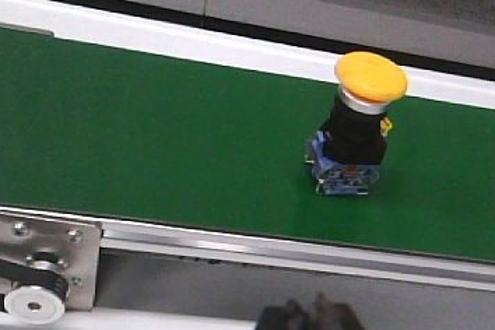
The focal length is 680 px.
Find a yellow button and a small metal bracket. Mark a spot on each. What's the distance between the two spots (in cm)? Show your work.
Yellow button: pixel (371, 77), depth ≈ 33.9 cm
Small metal bracket: pixel (63, 245), depth ≈ 33.8 cm
Offset in the image plane ≈ 17.2 cm
Depth offset = 33.9 − 33.8 = 0.1 cm
Distance = √(offset in the image plane² + depth offset²) = √(17.2² + 0.1²) = 17.2 cm
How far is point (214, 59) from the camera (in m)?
0.58
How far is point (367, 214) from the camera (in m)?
0.38
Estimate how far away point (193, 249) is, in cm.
34.6
